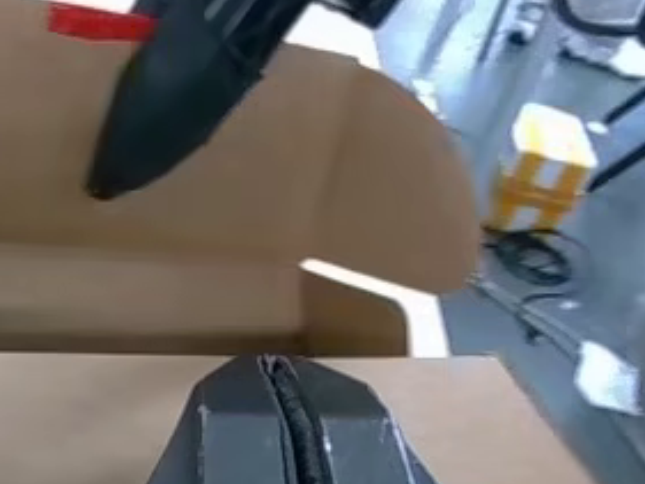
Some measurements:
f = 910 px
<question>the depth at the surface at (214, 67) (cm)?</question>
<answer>Depth: 21.6 cm.</answer>
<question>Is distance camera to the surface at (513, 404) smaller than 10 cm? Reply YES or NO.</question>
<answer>NO</answer>
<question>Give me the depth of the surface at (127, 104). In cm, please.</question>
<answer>Looks like 21.2 cm.</answer>
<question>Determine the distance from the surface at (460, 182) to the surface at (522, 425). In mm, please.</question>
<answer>Roughly 99 mm in a straight line.</answer>
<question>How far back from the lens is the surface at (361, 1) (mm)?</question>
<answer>Roughly 226 mm.</answer>
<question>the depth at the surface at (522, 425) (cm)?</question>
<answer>It's roughly 17.6 cm from the lens.</answer>
